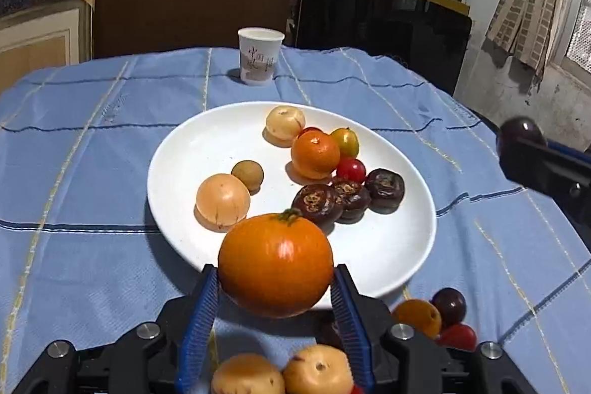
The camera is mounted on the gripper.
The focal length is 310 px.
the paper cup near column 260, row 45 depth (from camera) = 42 centimetres
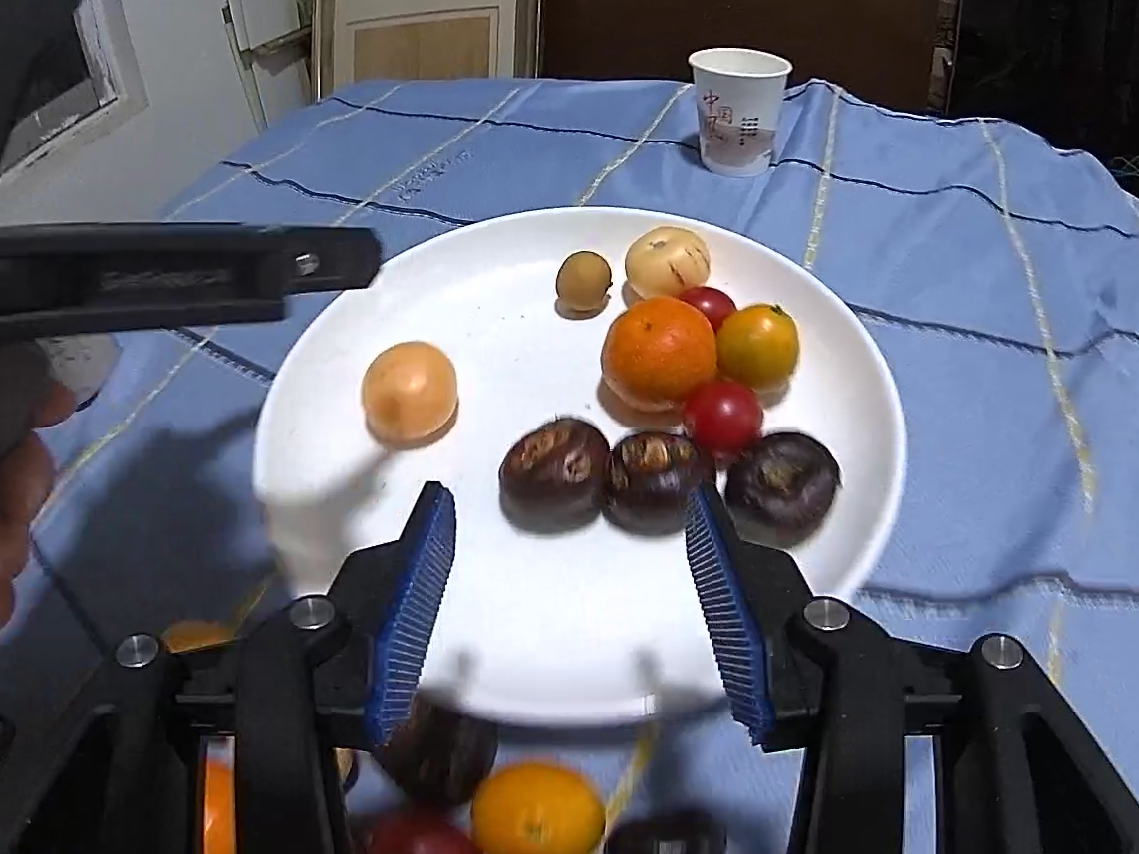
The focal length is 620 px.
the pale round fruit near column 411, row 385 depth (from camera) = 24 centimetres
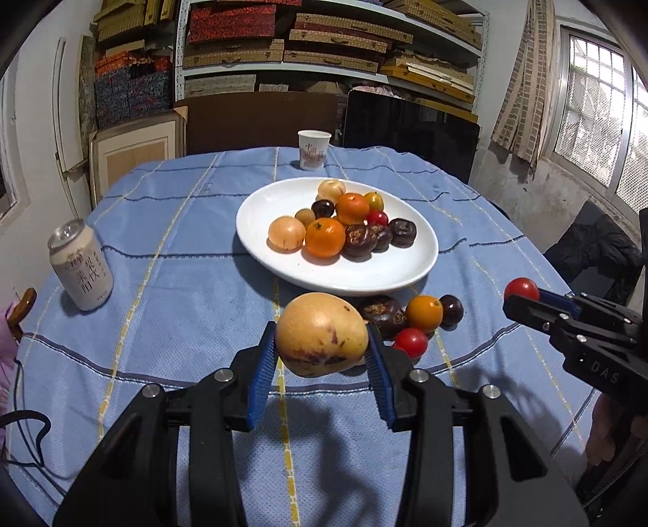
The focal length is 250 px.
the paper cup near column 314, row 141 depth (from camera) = 47 centimetres
